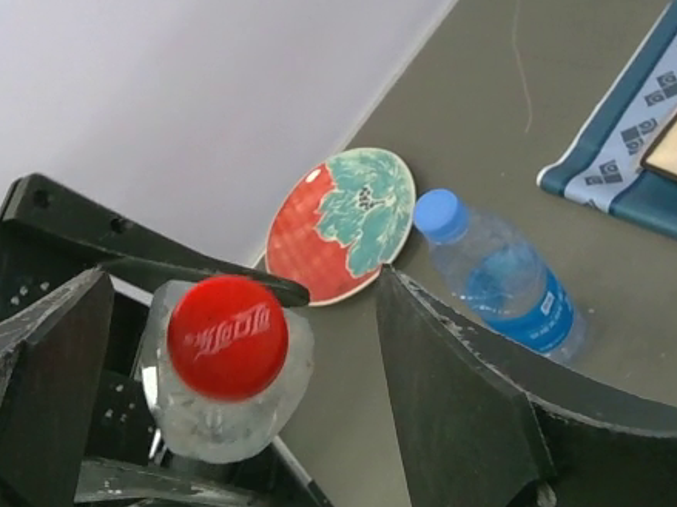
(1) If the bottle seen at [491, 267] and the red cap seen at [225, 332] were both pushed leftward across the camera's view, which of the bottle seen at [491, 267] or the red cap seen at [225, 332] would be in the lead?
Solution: the red cap
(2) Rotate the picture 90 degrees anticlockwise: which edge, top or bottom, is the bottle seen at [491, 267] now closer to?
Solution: top
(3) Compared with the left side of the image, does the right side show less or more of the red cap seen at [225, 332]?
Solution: less
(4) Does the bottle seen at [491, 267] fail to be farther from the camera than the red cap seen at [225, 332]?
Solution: no
